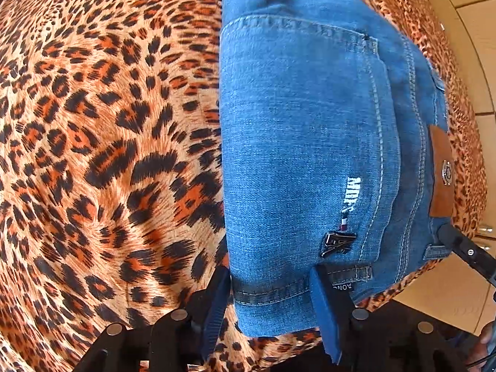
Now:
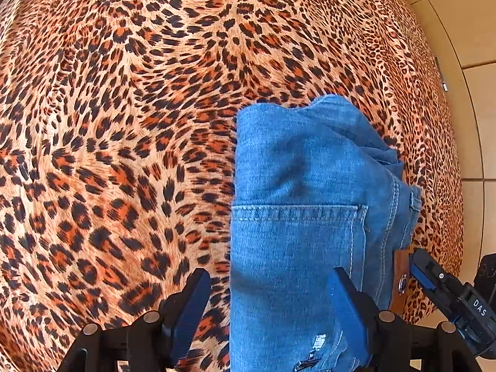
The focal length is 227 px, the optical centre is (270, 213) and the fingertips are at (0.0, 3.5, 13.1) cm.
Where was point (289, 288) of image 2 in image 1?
[295, 93]
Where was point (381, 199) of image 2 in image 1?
[391, 39]
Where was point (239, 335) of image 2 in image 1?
[233, 180]
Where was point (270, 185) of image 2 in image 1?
[256, 4]
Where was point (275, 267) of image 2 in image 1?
[272, 66]
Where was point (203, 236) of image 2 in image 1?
[190, 82]
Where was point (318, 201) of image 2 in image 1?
[314, 24]
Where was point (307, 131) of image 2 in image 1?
out of view
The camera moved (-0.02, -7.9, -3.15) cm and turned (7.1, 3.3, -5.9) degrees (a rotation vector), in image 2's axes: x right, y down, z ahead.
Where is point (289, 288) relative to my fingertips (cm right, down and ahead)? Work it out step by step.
Same point in image 1: (295, 93)
Lens distortion: large, but it has little effect on this depth
Corrected for the turn = (295, 93) rotated by (-7.1, -3.3, 5.9) degrees = (291, 130)
Shift in y = 130 − 288 = -158 px
Pixels from centre = 130 − 213 = -83 px
Depth = (focal length × move down − pixels from centre × move ahead) / shift = (227 × (-7.9) − (-83) × (-3.15)) / (-158) = (-1793.3 − 261.45) / (-158) = -2054.75 / (-158) = 13.0 cm
Right of the camera ≈ 1.2 cm
Down from the camera ≈ 4.5 cm
Offset = (right, down, depth) − fingertips = (1.2, 4.5, 13.0) − (0.0, 3.5, 13.1) = (1.2, 1.0, -0.1) cm
Is that point where the fingertips would close? yes
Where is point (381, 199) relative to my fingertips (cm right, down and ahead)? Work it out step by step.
Same point in image 1: (391, 39)
Lens distortion: too large to triangulate
Depth ≈ 15.6 cm
Right of the camera ≈ 8.4 cm
Down from the camera ≈ -1.1 cm
Offset = (right, down, depth) − fingertips = (8.4, -1.1, 15.6) − (0.0, 3.5, 13.1) = (8.4, -4.6, 2.5) cm
Is that point where the fingertips would close? no
